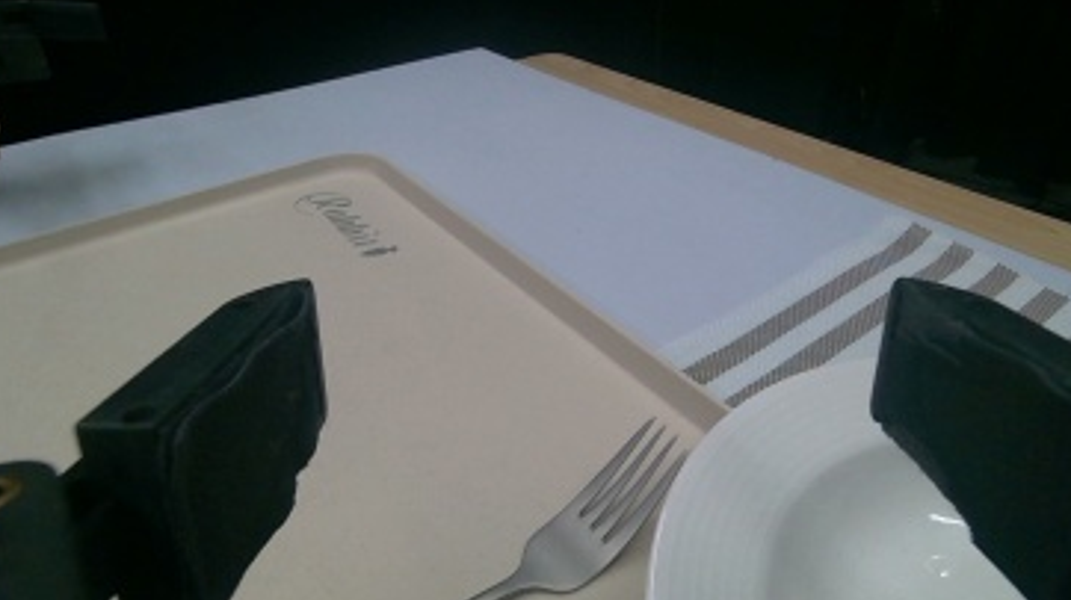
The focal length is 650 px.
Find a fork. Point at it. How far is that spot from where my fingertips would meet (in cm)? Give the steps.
Where the fingertips would meet: at (591, 306), depth ≈ 11.2 cm
Fork: at (578, 542), depth ≈ 20.4 cm
Forward = object depth - fingertip depth = 20.4 - 11.2 = 9.2 cm
Right of the fingertips ≈ 0.3 cm
Down from the fingertips ≈ 8.1 cm
Total distance = sqrt(forward^2 + right^2 + down^2) = sqrt(9.2^2 + 0.3^2 + 8.1^2) = 12.3 cm
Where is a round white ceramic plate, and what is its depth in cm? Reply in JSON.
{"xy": [815, 533], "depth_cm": 18.5}
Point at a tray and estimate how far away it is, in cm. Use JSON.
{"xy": [495, 388], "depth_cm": 26.6}
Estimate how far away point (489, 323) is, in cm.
30.2
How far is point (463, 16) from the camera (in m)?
0.841
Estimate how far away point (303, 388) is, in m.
0.082
